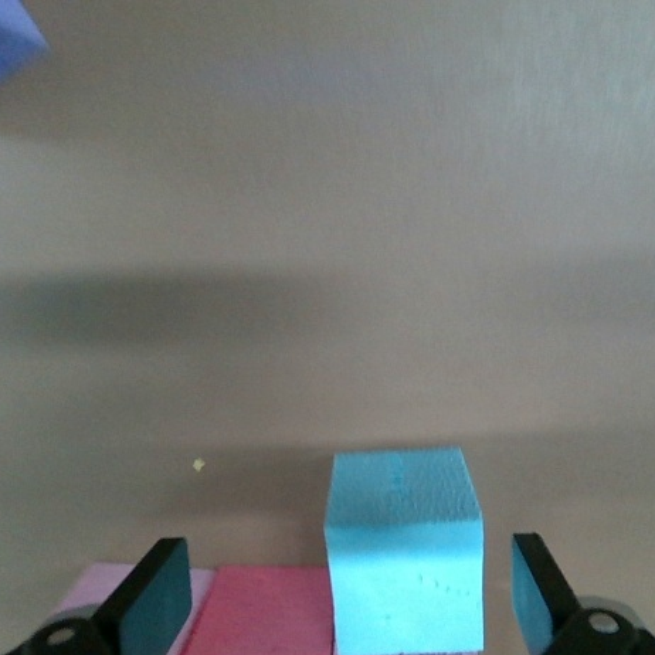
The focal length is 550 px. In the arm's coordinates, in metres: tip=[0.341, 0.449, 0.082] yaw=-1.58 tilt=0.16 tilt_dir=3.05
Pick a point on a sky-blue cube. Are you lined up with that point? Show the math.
Sky-blue cube: pixel (400, 547)
Spot straight below the gripper: (364, 426)
Offset right in the picture ≈ 0.014 m
Offset up in the picture ≈ -0.018 m
Picture right, in the arm's axes = (cos(yaw), sin(yaw)) = (cos(-1.58), sin(-1.58)) = (-0.009, -1.000)
Picture up, in the arm's axes = (-sin(yaw), cos(yaw)) = (1.000, -0.009)
Move = offset right × picture right + offset up × picture up = 0.014 × (-0.009, -1.000) + (-0.018) × (1.000, -0.009) = (-0.018, -0.014) m
Goal = tip + move = (0.341, 0.449) + (-0.018, -0.014) = (0.323, 0.435) m
Length of the move = √((-0.018)² + (-0.014)²) = 0.023 m
Lined up (within 0.02 m)? 0.023 ≥ 0.02, so no
